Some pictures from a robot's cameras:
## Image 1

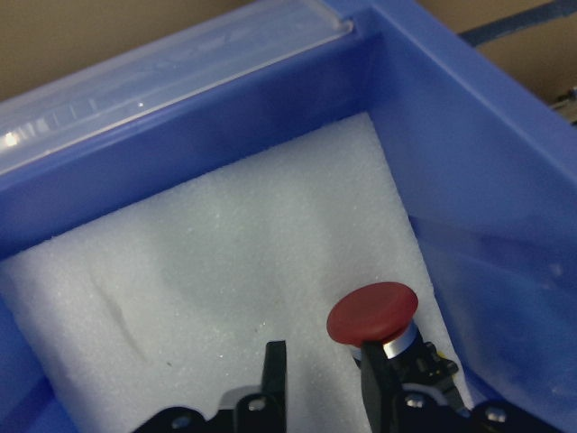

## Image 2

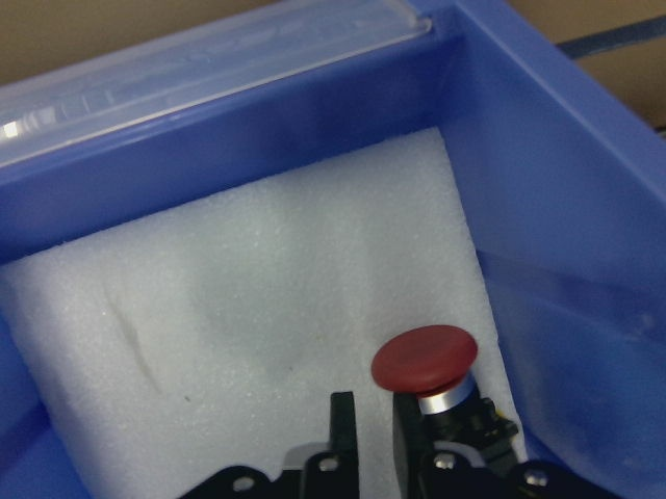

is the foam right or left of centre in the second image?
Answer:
left
